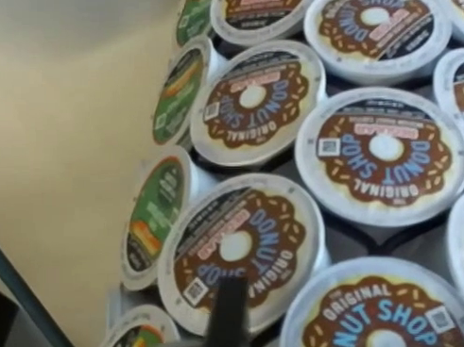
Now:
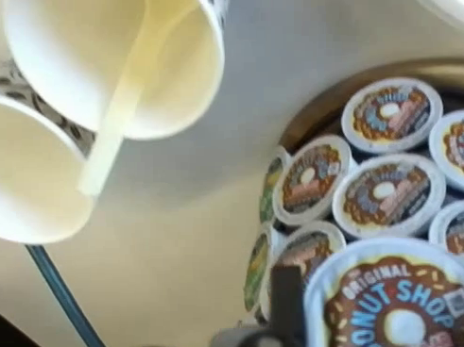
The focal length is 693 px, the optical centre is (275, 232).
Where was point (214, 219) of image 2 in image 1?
[116, 75]
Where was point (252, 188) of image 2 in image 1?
[161, 37]
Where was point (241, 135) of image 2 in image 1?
out of view
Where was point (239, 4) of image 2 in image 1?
out of view
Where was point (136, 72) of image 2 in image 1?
out of view
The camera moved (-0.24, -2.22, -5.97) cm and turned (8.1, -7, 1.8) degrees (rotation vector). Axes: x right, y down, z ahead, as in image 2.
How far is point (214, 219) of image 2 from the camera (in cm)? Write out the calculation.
In image 1: (116, 75)
Lens distortion: small
Without the rotation = (116, 75) rotated by (-8.1, 7, -1.8) degrees = (202, 181)
Disparity in y = 181 - 219 = -38 px
Pixels from centre = 181 - 232 = -51 px
Depth = (focal length * move down - pixels from centre * move ahead) / disparity = (693 * (-2.22) - (-51) * (-5.97)) / (-38) = (-1538.46 - 304.47) / (-38) = -1842.93 / (-38) = 48.5 cm
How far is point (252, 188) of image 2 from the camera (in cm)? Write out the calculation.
In image 1: (161, 37)
Lens distortion: small
Without the rotation = (161, 37) rotated by (-8.1, 7, -1.8) degrees = (244, 143)
Disparity in y = 143 - 188 = -45 px
Pixels from centre = 143 - 232 = -89 px
Depth = (focal length * move down - pixels from centre * move ahead) / disparity = (693 * (-2.22) - (-89) * (-5.97)) / (-45) = (-1538.46 - 531.33) / (-45) = -2069.79 / (-45) = 46.0 cm
